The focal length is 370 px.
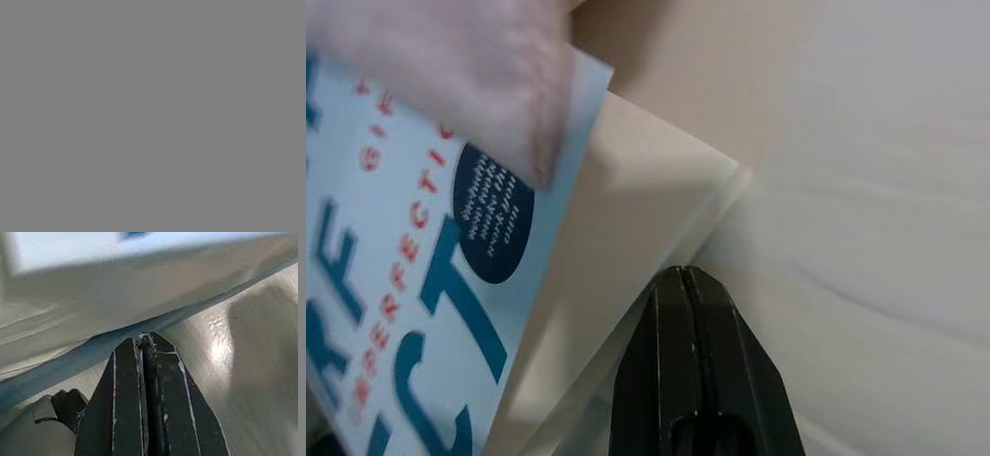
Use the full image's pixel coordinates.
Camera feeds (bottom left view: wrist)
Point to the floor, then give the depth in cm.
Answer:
(272, 365), 56.6 cm

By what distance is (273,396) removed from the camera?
1.853 ft

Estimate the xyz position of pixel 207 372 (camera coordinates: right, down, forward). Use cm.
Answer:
(8.4, 4.0, 55.6)

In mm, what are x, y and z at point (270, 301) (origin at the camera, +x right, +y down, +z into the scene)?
(185, -66, 575)

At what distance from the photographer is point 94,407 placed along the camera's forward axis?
0.257ft

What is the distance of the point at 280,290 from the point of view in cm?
57.9

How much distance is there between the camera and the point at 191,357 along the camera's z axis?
55.8cm

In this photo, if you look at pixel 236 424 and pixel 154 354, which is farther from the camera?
pixel 236 424

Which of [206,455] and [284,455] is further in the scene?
[284,455]

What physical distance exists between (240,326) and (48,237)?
0.484 metres

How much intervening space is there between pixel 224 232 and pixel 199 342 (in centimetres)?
44.4

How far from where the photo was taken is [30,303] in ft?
0.534

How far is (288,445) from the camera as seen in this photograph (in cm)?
56.1

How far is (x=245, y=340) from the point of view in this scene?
566mm

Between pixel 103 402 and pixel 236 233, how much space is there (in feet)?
0.247

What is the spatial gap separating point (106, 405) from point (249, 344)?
0.514 metres

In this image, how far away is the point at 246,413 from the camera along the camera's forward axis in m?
0.558
